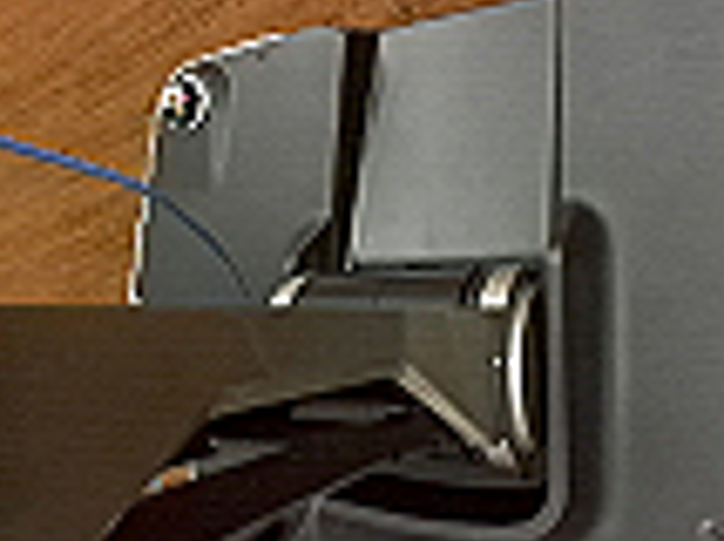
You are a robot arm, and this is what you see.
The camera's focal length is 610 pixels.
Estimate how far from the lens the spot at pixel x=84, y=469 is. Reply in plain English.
From where the picture was taken, the spot at pixel x=84, y=469 is about 14.1 cm away.
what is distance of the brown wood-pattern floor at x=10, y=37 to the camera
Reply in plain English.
From the viewpoint of this photo, the brown wood-pattern floor at x=10, y=37 is 108.1 cm away.
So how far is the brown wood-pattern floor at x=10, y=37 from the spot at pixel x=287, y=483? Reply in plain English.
A straight line from the brown wood-pattern floor at x=10, y=37 to the spot at pixel x=287, y=483 would be 113.1 cm long.
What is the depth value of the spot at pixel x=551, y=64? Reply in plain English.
The scene depth at the spot at pixel x=551, y=64 is 47.2 cm.
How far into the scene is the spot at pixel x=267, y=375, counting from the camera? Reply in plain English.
Seen from the camera, the spot at pixel x=267, y=375 lies at a depth of 18.0 cm.
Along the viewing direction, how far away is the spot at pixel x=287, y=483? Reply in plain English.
The camera is separated from the spot at pixel x=287, y=483 by 21.2 cm.
